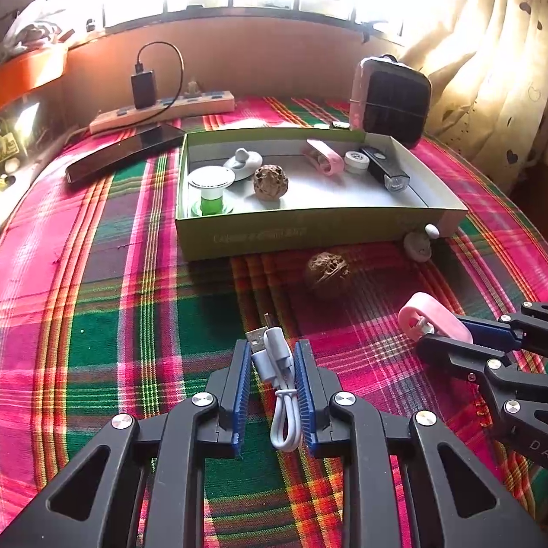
Prompt: Measure the width of the walnut from the image.
Response: 3 centimetres.

Prompt: Tell me the distance between the camera and the box.
1) 45 centimetres 2) 11 centimetres 3) 28 centimetres 4) 17 centimetres
Response: 4

Prompt: Distance of the knob from the lens?
1) 18 centimetres 2) 12 centimetres 3) 28 centimetres 4) 8 centimetres
Response: 1

Prompt: Checking: how far is the walnut at (270, 181) from the power strip at (163, 111)?
1) 30 centimetres 2) 61 centimetres 3) 43 centimetres
Response: 1

Prompt: What depth would a depth sensor at the camera report for the fan?
1) 132 centimetres 2) 78 centimetres 3) 46 centimetres 4) 27 centimetres
Response: 4

Prompt: Check which of the power strip and the walnut is farther from the camera.
1) the walnut 2) the power strip
Response: 2

Prompt: What's the straight distance from the fan at (390, 100) over to the knob at (418, 244)?
1) 24 centimetres 2) 46 centimetres 3) 13 centimetres 4) 7 centimetres
Response: 1

